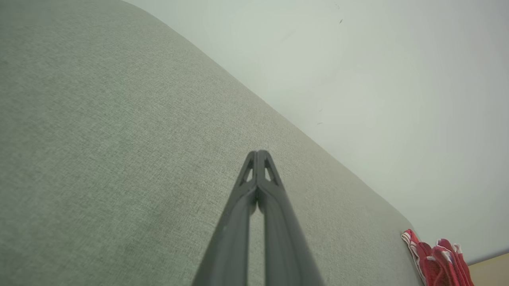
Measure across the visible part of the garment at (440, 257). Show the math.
True span ≈ 9.2 cm
Endpoints: (417, 268), (460, 248)
Span in pixels = √((460 - 417)² + (268 - 248)²) = 47 px
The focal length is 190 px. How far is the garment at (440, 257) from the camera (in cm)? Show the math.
Depth = focal length × true span / span in pixels = 190 × 9.2 / 47 = 37.2 cm
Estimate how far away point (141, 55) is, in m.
0.261
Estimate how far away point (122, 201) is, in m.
0.146
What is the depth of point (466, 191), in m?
0.743
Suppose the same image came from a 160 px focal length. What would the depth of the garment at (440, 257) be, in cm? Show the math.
Depth = focal length × true span / span in pixels = 160 × 9.2 / 47 = 31.3 cm
